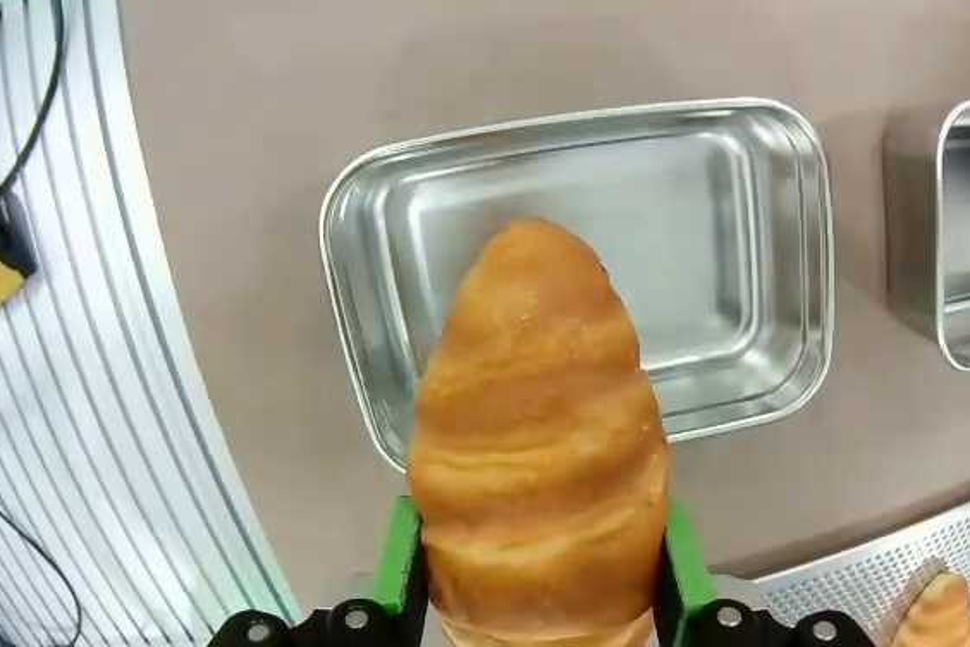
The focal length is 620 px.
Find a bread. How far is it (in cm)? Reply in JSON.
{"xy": [539, 431], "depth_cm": 11.2}
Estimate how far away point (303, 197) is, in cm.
24.7
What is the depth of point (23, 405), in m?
0.40
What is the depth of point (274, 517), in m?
0.30
